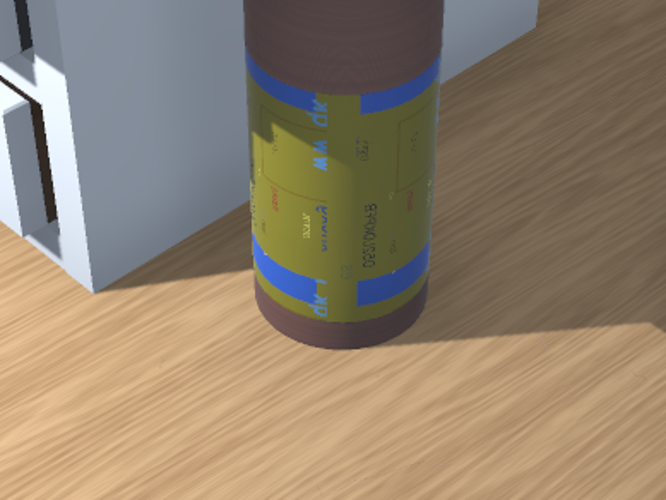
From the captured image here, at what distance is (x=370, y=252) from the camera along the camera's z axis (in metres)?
0.63

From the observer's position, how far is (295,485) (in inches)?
24.00

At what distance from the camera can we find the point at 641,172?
74.0cm

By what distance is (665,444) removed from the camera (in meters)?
0.62

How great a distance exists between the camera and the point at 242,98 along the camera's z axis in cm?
68.9

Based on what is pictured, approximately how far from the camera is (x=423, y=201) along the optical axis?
63.2cm
